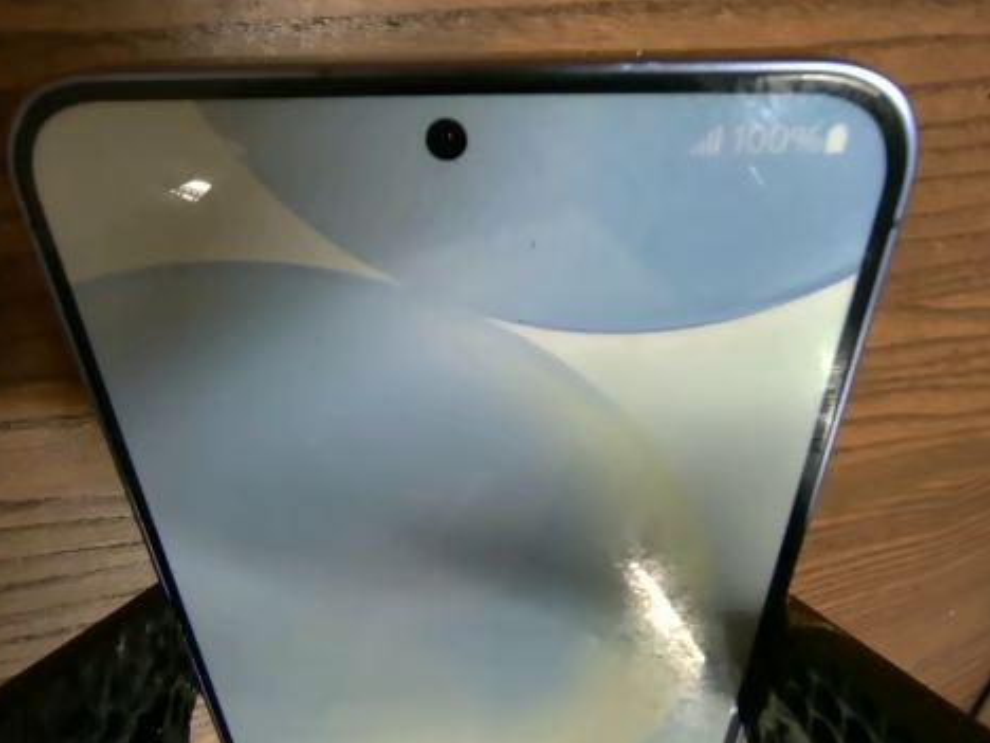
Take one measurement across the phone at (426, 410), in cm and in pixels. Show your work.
Actual size ≈ 8.1 cm
Edges: (98, 410), (840, 410)
Size in pixels = 840 - 98 = 742 px
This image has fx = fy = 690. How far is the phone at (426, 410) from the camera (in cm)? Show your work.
Distance = focal length · actual size / size in pixels = 690 · 8.1 / 742 = 7.5 cm
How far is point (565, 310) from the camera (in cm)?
7.0
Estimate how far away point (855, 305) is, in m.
0.07
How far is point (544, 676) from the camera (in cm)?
9.3
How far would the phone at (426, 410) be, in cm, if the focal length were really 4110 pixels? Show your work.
Distance = focal length · actual size / size in pixels = 4110 · 8.1 / 742 = 44.9 cm
